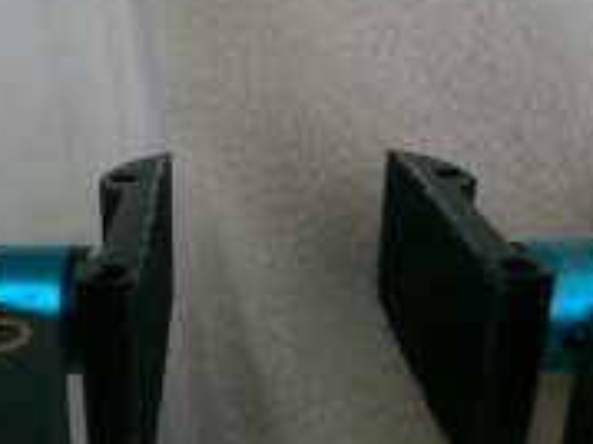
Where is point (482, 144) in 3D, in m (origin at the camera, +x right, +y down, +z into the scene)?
(0.037, -0.016, 0.152)

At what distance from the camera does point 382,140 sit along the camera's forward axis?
15.2 cm

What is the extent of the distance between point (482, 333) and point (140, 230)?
0.039 meters

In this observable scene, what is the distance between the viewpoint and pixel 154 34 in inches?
6.36

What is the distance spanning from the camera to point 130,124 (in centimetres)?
15.3

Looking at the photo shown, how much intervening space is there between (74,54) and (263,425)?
0.093m

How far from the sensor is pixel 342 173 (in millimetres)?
148

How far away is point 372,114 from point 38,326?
0.103 metres

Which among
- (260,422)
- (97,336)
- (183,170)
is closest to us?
(97,336)

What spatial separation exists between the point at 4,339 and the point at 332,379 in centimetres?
6.6

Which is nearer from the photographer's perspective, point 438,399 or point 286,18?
point 438,399

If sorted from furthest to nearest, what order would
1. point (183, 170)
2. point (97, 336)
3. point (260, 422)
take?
point (183, 170), point (260, 422), point (97, 336)

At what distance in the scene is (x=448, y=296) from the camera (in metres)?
0.089

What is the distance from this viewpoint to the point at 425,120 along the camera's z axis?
0.509 feet

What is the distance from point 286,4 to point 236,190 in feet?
0.166

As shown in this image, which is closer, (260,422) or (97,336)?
(97,336)

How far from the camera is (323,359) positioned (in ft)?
0.412

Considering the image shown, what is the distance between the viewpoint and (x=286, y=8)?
167 millimetres

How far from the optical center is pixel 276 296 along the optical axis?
13.3 cm

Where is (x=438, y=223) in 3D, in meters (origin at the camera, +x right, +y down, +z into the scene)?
(0.017, 0.000, 0.092)

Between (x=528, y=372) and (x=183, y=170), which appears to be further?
(x=183, y=170)

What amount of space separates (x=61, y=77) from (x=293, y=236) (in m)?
0.065

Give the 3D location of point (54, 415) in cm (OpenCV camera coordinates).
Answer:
(-2.0, 1.6, 5.7)
